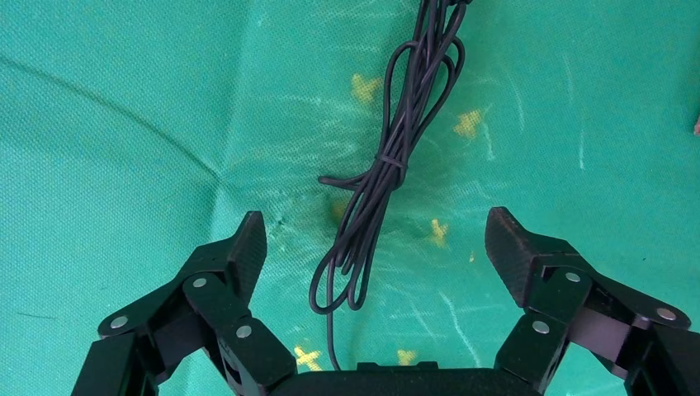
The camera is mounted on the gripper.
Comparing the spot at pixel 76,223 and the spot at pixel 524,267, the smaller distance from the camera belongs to the spot at pixel 524,267.
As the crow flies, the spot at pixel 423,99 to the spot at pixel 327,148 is fifty-one millimetres.
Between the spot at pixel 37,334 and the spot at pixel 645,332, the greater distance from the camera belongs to the spot at pixel 37,334.
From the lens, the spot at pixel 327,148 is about one hundred seventy-four millimetres away.
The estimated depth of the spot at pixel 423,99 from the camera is one hundred sixty-six millimetres.
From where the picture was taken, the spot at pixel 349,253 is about one hundred eighty-four millimetres away.
